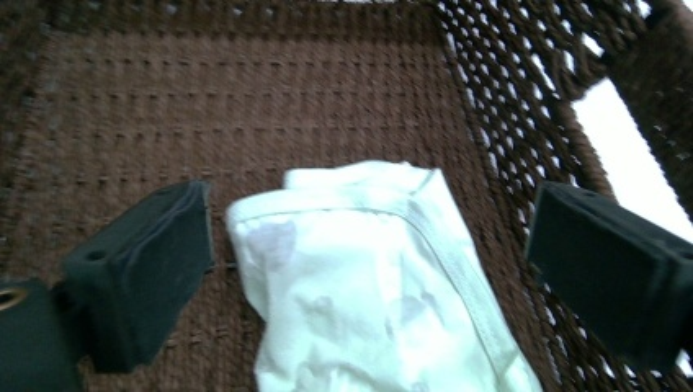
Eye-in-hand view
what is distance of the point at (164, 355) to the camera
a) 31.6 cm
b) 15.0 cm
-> b)
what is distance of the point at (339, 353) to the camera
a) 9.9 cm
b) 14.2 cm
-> b)
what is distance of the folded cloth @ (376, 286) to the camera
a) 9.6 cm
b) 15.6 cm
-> b)
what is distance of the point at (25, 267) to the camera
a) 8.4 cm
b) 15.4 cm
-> b)
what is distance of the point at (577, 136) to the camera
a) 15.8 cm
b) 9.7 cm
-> a)
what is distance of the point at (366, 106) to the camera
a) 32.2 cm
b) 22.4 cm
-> b)
